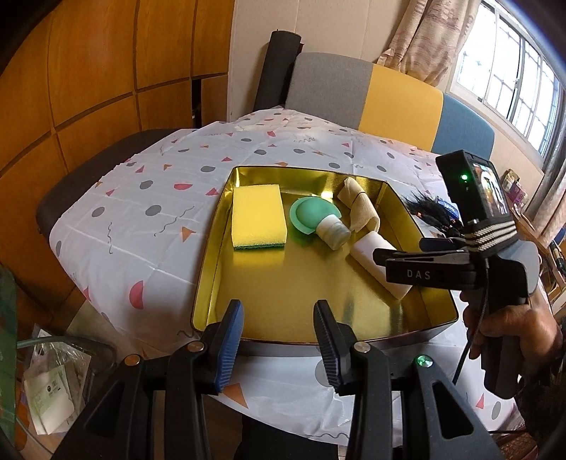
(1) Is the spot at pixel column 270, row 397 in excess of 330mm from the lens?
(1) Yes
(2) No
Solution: 2
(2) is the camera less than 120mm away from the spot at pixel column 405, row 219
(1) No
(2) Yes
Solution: 1
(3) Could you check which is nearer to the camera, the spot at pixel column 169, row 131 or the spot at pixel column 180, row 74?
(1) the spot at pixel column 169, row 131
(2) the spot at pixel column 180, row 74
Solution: 1
